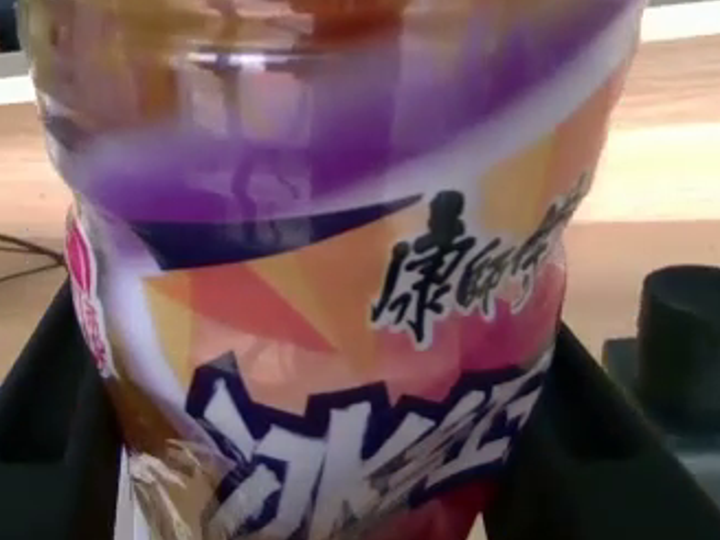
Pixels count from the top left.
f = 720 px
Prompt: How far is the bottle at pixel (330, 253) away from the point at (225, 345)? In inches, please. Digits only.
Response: 0.6

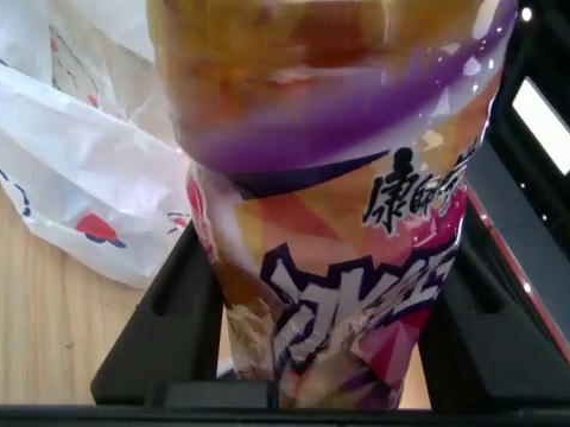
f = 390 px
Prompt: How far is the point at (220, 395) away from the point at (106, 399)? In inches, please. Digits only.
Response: 0.8

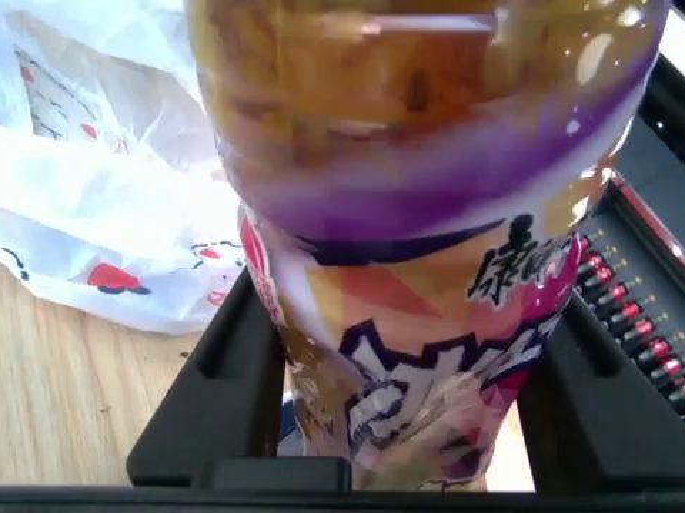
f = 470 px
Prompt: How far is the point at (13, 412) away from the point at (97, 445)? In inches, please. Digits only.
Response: 1.3

